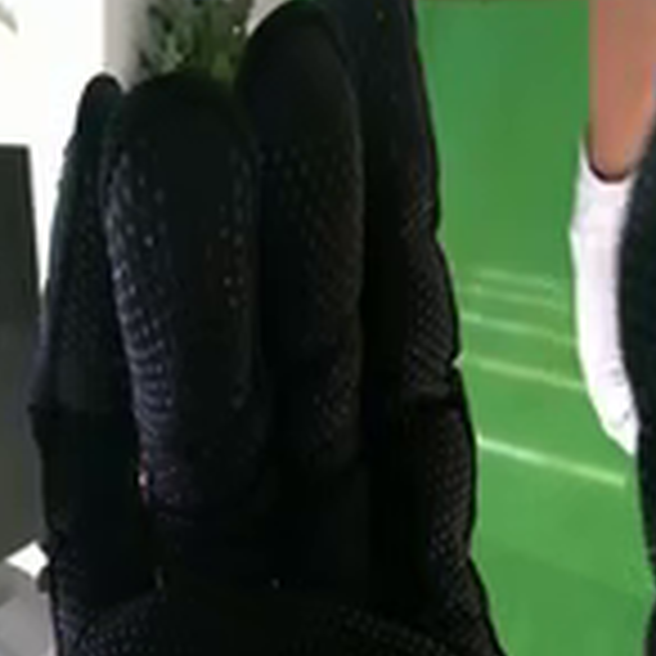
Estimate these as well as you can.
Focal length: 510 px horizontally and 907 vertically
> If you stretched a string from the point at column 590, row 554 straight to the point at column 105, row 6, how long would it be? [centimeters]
I'd say 256.7 centimeters.
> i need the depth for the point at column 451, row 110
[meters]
The depth is 1.231 meters.
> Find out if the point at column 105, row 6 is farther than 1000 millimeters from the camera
yes
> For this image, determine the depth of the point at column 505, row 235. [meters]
Somewhere near 1.219 meters.
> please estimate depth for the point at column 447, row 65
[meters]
I'd estimate 1.229 meters.
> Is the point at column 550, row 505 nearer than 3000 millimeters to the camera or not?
yes
